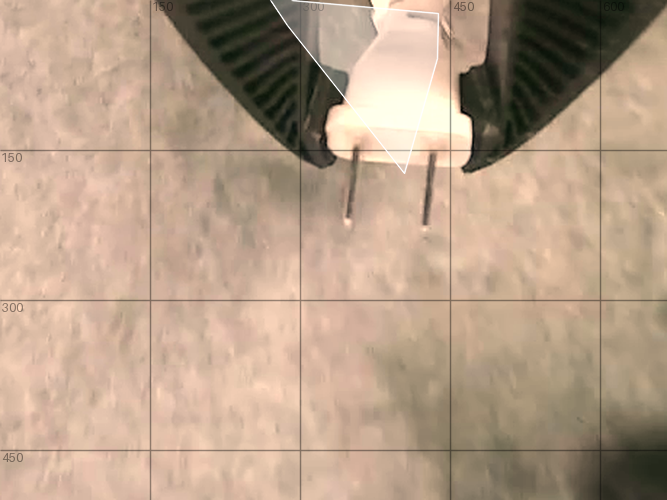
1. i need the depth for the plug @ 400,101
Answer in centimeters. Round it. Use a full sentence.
Looking through the camera, the plug @ 400,101 is about 12 cm away.
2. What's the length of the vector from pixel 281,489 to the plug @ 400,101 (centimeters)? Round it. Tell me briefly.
Straight-line distance, pixel 281,489 to the plug @ 400,101: 14 cm.
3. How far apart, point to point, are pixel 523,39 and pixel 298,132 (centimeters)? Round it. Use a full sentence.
The Euclidean distance from pixel 523,39 to pixel 298,132 measures 4 cm.
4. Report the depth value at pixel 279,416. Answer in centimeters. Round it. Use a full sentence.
Pixel 279,416 has a depth from the camera of 22 cm.
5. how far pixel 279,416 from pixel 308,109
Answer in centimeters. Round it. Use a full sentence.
The segment joining pixel 279,416 and pixel 308,109 has a length of 13 cm.
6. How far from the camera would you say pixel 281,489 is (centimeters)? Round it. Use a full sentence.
From the lens, pixel 281,489 is about 21 cm away.
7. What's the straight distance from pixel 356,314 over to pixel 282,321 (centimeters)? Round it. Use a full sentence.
The vector from pixel 356,314 to pixel 282,321 has a length of 3 cm.
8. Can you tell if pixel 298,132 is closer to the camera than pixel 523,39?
Nope.
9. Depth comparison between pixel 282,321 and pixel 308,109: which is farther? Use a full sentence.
In terms of distance to the camera, between pixel 282,321 and pixel 308,109 the larger belongs to pixel 282,321.
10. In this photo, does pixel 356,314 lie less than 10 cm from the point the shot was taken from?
Nope.
